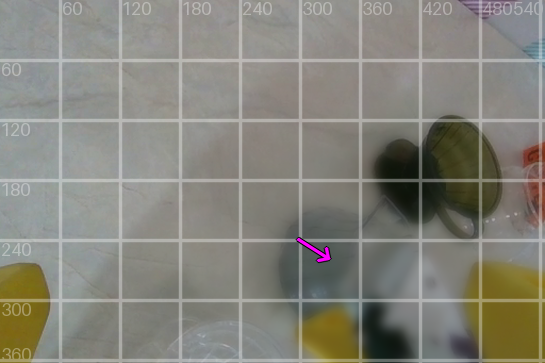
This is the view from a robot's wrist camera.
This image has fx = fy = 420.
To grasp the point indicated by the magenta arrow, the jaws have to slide right.
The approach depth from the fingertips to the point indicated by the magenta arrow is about 18 cm.
